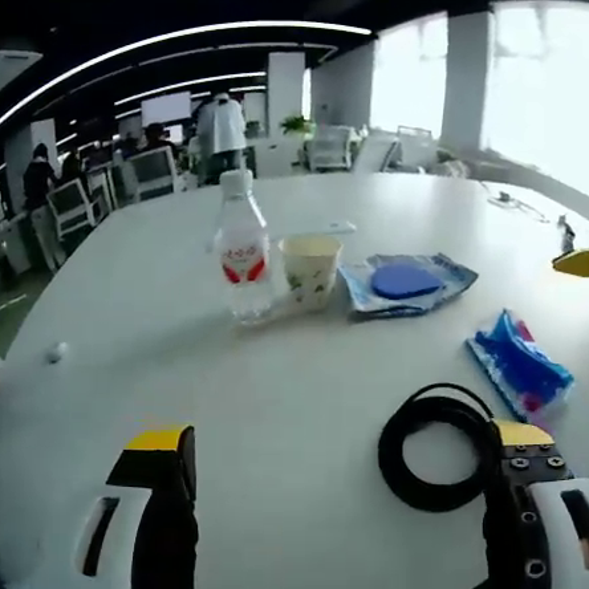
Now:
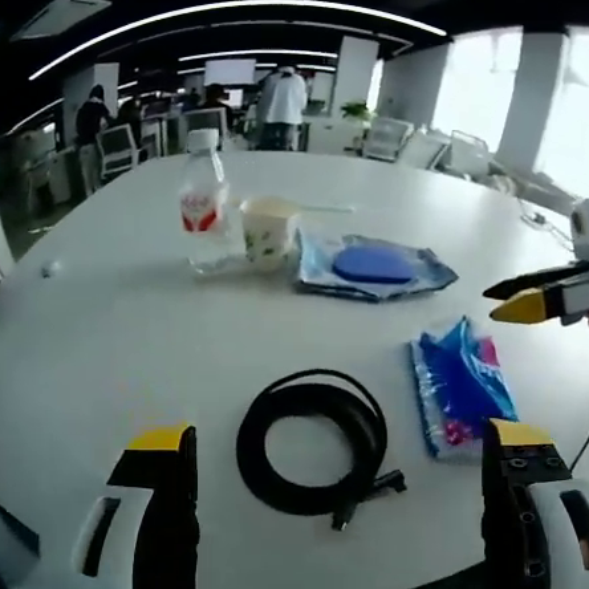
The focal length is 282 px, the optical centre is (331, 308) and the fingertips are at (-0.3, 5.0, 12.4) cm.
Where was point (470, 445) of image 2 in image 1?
[545, 407]
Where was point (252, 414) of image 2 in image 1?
[386, 434]
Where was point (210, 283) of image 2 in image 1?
[259, 332]
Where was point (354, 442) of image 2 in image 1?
[473, 436]
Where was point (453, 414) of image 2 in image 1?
[522, 388]
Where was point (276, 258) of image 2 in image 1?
[326, 293]
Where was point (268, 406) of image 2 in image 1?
[400, 425]
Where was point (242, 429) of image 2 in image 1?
[380, 448]
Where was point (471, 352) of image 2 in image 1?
[517, 336]
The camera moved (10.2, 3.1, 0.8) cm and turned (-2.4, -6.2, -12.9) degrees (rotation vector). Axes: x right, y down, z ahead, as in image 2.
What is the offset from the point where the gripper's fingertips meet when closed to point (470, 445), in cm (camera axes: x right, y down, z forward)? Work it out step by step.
In image 1: (545, 407)
Lens distortion: too large to triangulate
Depth by eye: about 19.3 cm
Right of the camera: about 11.5 cm
Down from the camera: about 11.3 cm
Offset = (right, down, depth) - fingertips = (11.5, 11.3, 19.3) - (-0.3, 5.0, 12.4) = (11.8, 6.3, 6.9) cm
Between the fingers? no
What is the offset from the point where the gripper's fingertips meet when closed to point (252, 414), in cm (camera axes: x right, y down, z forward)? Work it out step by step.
In image 1: (386, 434)
Lens distortion: significant, but it mostly cancels in the depth
Without the rotation = (386, 434) rotated by (2.4, 6.2, 12.9) degrees = (388, 435)
Disparity in x = 388 - 252 = 136 px
Pixels from centre = 388 - 331 = 57 px
Depth = (focal length * move right - pixels from centre * move ahead) / disparity = (282 * 10.2 - 57 * 0.8) / 136 = (2876.4 - 45.6) / 136 = 2830.8 / 136 = 20.8 cm
Right of the camera: about -6.3 cm
Down from the camera: about 8.5 cm
Offset = (right, down, depth) - fingertips = (-6.3, 8.5, 20.8) - (-0.3, 5.0, 12.4) = (-6.0, 3.5, 8.4) cm
Between the fingers? no
